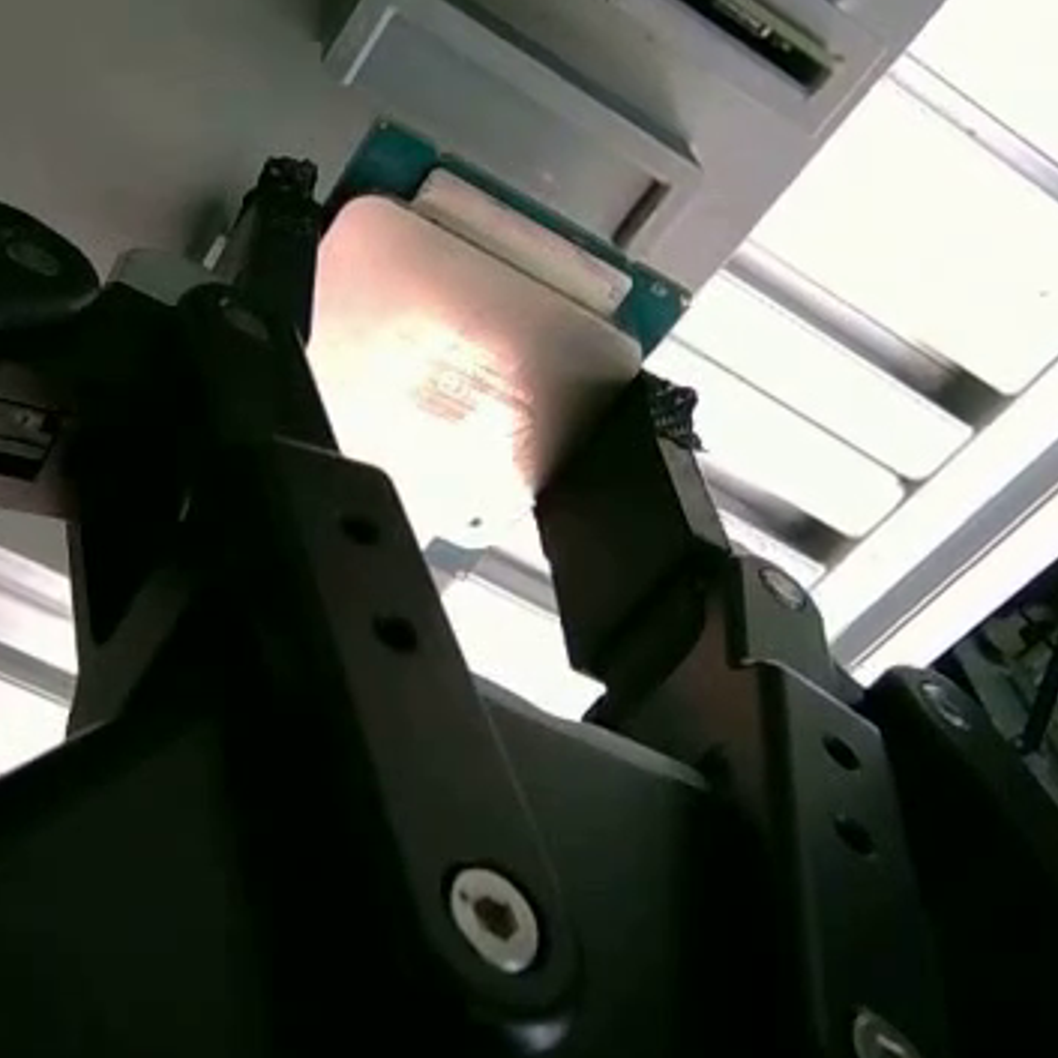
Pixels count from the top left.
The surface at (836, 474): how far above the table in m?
0.000 m

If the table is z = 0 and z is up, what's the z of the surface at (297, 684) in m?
0.131 m

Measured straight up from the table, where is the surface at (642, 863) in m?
0.134 m

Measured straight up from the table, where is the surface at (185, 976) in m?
0.149 m

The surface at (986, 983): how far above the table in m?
0.135 m

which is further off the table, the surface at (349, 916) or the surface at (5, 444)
the surface at (349, 916)

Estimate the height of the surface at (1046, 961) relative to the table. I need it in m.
0.134 m

